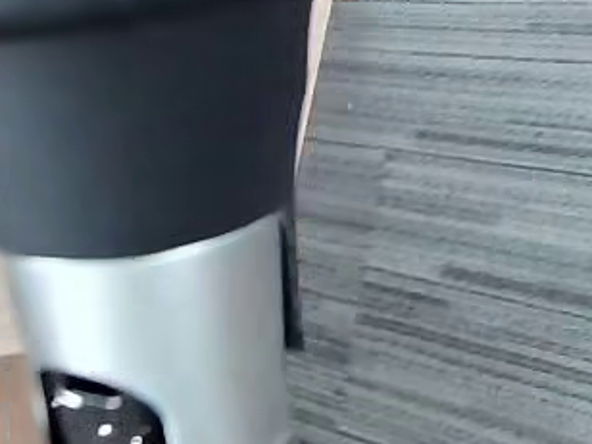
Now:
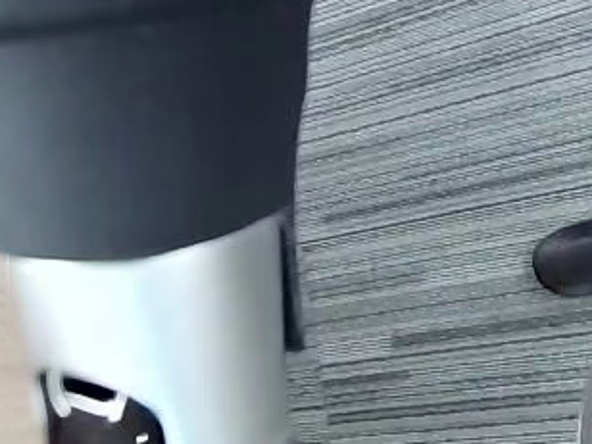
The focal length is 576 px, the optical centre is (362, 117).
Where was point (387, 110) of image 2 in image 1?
[516, 47]
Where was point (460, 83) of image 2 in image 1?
out of view
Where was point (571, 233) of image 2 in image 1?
out of view
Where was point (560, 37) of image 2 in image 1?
out of view
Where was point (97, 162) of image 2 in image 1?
on the gripper
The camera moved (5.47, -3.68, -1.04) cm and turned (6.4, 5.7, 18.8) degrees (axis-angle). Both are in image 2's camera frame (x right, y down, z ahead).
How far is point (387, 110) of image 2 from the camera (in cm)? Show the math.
Same point in image 1: (516, 47)
Lens distortion: small
Corrected for the turn = (516, 47) rotated by (-6.4, -5.7, -18.8) degrees = (436, 76)
Parallax in x = 436 - 387 = 49 px
Pixels from centre = 436 - 362 = 74 px
Depth = (focal length * move right - pixels from centre * move ahead) / parallax = (576 * 5.47 - 74 * (-1.04)) / 49 = (3150.72 - (-76.96)) / 49 = 3227.68 / 49 = 65.9 cm
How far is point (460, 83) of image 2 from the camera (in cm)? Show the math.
Same point in image 1: out of view, so can't triangulate
Estimated depth ~ 64.4 cm
